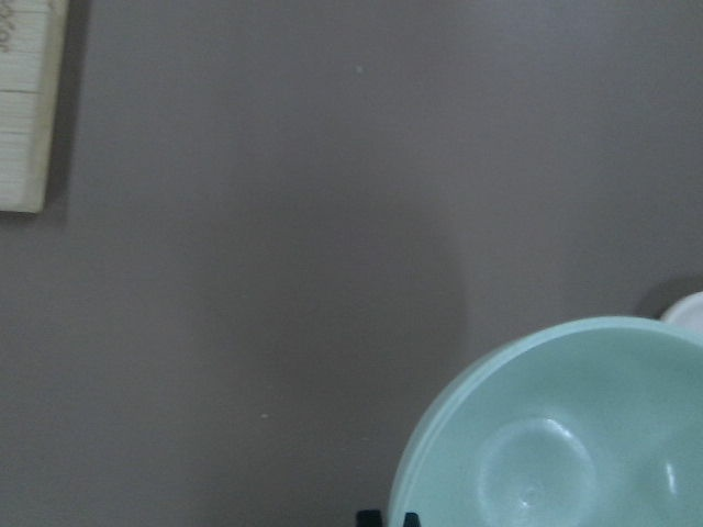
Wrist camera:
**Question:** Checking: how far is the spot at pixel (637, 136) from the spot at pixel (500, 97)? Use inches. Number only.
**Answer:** 3.2

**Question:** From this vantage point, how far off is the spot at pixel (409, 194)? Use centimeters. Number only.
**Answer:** 29.1

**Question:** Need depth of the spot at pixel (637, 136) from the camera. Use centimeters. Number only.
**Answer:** 29.3

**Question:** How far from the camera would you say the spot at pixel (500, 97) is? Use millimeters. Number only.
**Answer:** 293

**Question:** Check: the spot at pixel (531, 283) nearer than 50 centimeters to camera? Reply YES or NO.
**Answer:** YES

